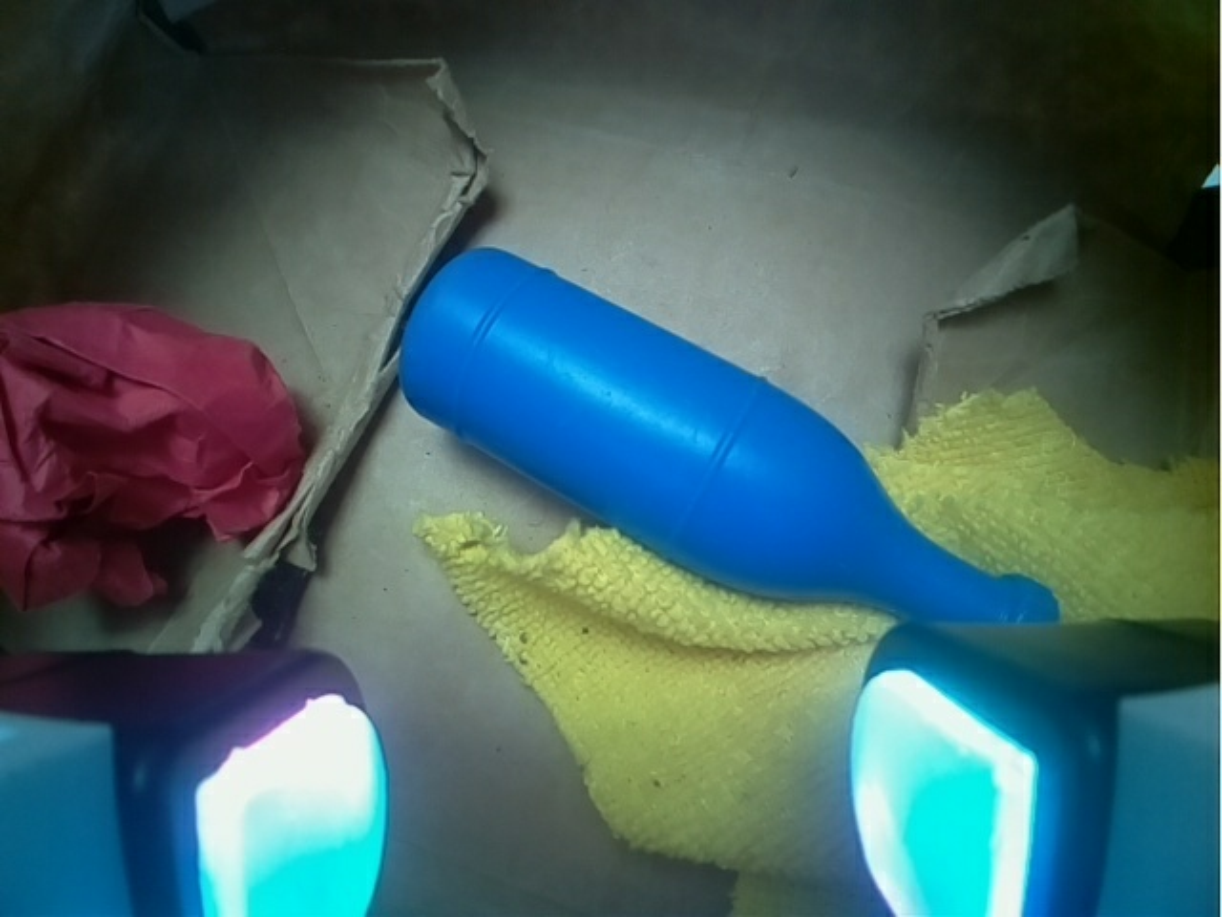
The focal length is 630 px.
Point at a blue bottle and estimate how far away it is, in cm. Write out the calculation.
Pixel: (673, 444)
Edge pixels: (678, 562), (776, 390)
Size in pixels = √((776 − 678)² + (562 − 390)²) = 198 px
Physical size ≈ 3.3 cm
Depth = focal length × physical size ÷ size in pixels = 630 × 3.3 ÷ 198 = 10.5 cm
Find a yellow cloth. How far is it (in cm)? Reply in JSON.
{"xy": [697, 698], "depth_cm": 11.2}
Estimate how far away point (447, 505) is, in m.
0.133
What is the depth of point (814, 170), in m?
0.140
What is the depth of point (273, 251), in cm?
14.9
